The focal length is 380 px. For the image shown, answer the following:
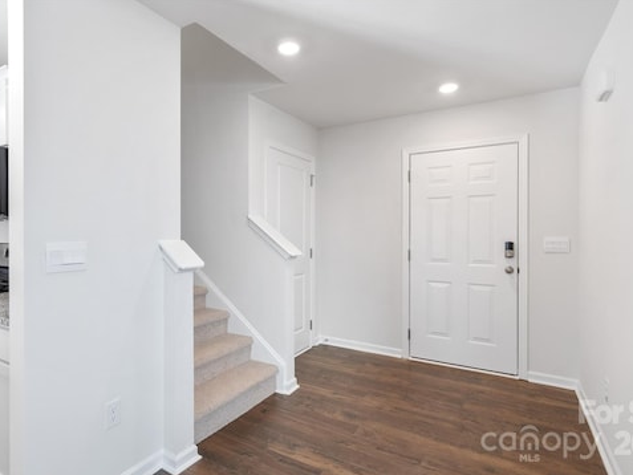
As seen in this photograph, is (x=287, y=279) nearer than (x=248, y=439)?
No

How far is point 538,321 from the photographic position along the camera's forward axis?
10.7 ft

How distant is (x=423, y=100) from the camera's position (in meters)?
3.35

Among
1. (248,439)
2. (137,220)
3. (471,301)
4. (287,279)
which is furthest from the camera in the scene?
(471,301)

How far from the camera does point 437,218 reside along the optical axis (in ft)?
11.9

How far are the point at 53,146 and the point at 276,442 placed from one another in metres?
1.96

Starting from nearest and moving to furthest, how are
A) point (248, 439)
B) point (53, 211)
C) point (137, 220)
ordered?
point (53, 211), point (137, 220), point (248, 439)

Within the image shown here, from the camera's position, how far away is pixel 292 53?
244cm

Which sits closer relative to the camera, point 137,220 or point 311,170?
point 137,220

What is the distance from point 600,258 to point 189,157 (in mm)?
3155

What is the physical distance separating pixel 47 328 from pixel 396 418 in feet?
7.03

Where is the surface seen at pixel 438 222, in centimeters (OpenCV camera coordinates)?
(113, -14, 363)

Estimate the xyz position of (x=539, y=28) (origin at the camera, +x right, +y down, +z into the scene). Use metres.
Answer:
(1.25, -1.18, 2.22)

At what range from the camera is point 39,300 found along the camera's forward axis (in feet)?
4.70

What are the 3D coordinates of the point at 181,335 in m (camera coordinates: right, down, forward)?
(-0.72, 0.51, 1.94)

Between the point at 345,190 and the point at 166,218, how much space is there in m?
2.35

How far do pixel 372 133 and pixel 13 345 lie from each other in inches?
134

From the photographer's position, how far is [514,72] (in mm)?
2829

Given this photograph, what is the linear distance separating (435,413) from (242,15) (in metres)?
2.77

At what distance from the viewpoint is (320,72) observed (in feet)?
8.99

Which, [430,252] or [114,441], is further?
[430,252]

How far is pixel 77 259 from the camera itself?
1.57 meters

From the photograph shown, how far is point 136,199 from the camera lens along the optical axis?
186 centimetres
